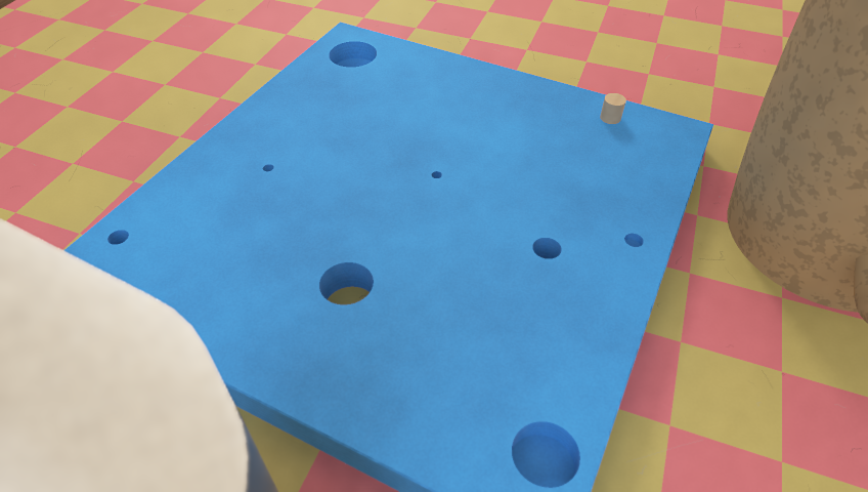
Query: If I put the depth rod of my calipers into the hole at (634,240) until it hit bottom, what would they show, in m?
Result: 0.003 meters
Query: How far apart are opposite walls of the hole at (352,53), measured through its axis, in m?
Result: 0.025 meters
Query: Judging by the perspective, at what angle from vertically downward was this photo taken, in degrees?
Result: 42°
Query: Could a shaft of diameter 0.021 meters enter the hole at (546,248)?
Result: no
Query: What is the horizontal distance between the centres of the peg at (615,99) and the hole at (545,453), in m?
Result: 0.166 meters
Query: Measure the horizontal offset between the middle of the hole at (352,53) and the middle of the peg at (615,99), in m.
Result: 0.134 meters
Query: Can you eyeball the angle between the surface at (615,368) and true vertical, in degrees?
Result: 90°
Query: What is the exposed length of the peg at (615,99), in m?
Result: 0.010 meters
